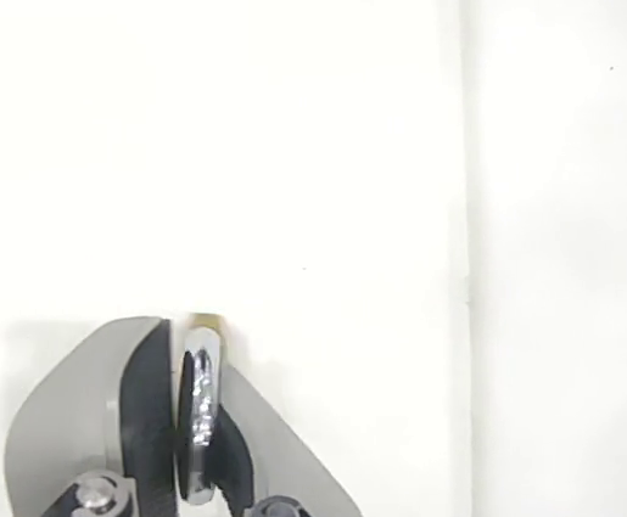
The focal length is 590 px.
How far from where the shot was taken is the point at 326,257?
17.6 cm

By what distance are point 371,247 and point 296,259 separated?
2.3cm

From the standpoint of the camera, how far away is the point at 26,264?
15.1 centimetres

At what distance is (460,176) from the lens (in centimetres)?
19.0

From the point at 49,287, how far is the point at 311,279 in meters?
0.074

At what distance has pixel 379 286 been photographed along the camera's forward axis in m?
0.179

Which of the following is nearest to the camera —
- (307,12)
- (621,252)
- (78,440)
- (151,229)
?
(78,440)

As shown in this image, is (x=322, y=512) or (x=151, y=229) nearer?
(x=322, y=512)

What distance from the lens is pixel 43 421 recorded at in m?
0.086

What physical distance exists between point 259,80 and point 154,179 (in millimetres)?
41

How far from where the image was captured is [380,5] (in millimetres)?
189

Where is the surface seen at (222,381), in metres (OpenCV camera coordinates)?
(-0.018, 0.024, 0.115)

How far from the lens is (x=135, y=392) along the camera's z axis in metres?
0.097

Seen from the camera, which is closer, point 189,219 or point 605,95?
point 189,219

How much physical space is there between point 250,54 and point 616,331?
141 mm

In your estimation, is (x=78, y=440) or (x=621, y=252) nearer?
(x=78, y=440)

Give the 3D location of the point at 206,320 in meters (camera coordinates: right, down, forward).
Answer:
(-0.029, 0.017, 0.161)

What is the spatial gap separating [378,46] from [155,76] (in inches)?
2.55

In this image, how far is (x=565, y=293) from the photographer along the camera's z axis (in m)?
0.196

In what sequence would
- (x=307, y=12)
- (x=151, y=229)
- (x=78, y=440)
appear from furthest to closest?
(x=307, y=12) > (x=151, y=229) > (x=78, y=440)

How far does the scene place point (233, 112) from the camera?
173mm

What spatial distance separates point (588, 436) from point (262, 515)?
145 millimetres

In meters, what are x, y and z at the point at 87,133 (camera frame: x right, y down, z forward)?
(-0.061, -0.035, 0.160)
